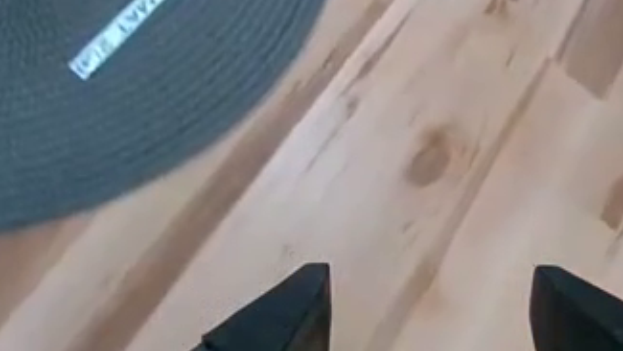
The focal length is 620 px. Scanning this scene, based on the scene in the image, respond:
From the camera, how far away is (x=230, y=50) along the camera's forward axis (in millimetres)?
308

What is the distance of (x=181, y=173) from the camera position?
0.291 metres

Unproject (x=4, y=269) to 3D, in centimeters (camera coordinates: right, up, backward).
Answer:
(-12.4, -3.9, -26.8)

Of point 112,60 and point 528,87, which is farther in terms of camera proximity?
point 528,87

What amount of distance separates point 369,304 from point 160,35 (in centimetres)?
16.0

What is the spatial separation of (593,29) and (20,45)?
0.307 meters

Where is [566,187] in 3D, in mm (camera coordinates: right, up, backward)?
(142, -6, -330)

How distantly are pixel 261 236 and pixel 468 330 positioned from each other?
11.2 centimetres

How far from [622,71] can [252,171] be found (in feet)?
0.757

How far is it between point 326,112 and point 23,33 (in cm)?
13.9

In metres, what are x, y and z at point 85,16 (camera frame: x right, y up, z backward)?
(-0.102, 0.073, -0.298)

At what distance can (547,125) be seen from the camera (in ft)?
1.104

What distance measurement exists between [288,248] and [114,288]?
0.077 metres

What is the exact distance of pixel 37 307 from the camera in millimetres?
267

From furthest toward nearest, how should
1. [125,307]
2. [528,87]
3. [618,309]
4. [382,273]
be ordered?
[528,87]
[382,273]
[125,307]
[618,309]

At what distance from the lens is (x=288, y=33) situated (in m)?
0.317

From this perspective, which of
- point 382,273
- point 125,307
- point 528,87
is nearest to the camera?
point 125,307

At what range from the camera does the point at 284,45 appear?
1.032ft

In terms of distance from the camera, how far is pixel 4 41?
28.9 centimetres

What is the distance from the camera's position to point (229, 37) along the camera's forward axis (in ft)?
1.015

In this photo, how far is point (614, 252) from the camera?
32.6cm

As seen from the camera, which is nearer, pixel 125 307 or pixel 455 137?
pixel 125 307

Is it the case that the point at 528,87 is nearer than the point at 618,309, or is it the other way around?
the point at 618,309
